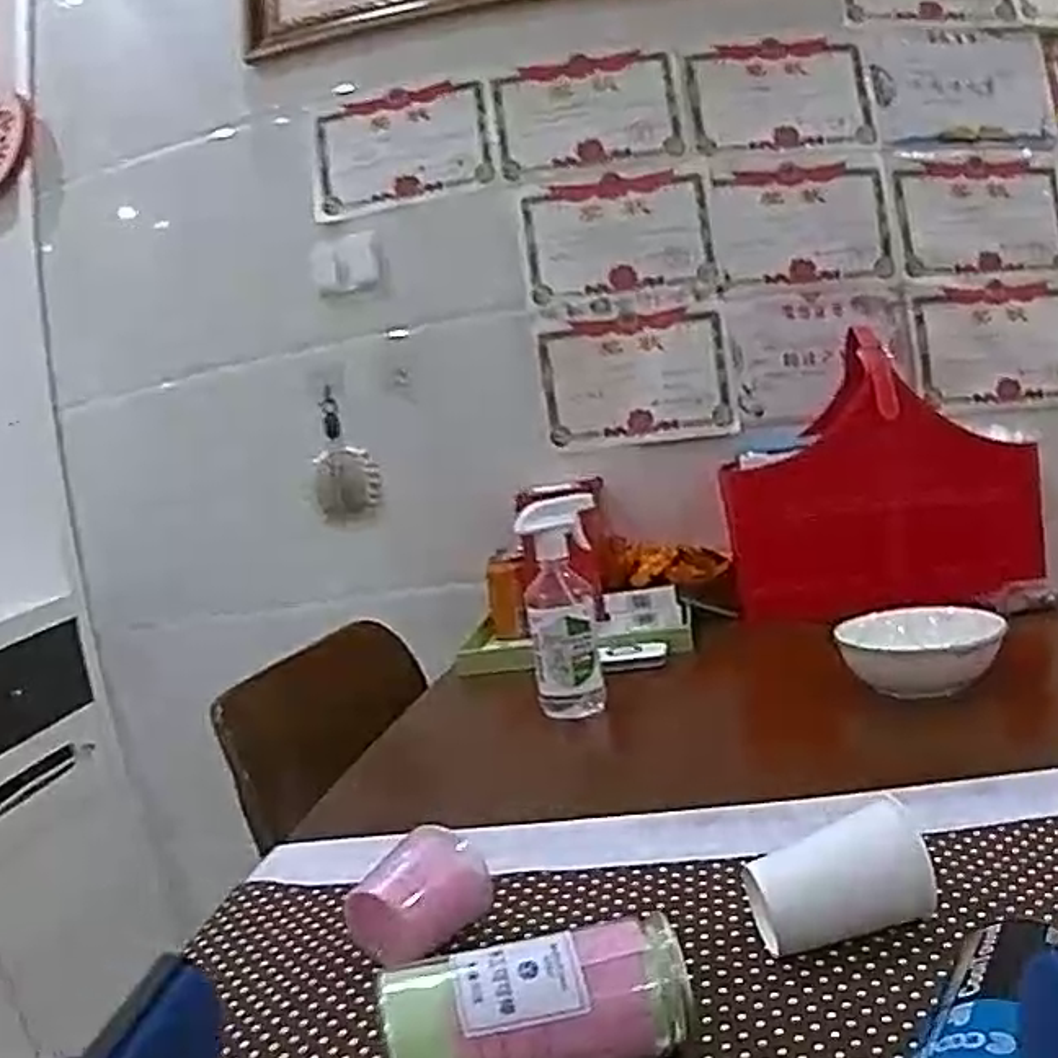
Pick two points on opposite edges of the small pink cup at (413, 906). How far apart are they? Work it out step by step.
Physical size ≈ 8.9 cm
Edges: (366, 956), (471, 846)
Apparent size = √((471 - 366)² + (956 - 846)²) = 152 px
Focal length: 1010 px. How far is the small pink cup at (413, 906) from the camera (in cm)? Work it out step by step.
Distance from the camera = focal length · physical size / apparent size = 1010 · 8.9 / 152 = 59.1 cm
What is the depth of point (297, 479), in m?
1.48
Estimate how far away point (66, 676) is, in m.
1.49
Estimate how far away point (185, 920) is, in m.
1.71
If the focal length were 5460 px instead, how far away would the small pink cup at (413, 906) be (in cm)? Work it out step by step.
Distance from the camera = focal length · physical size / apparent size = 5460 · 8.9 / 152 = 319.7 cm
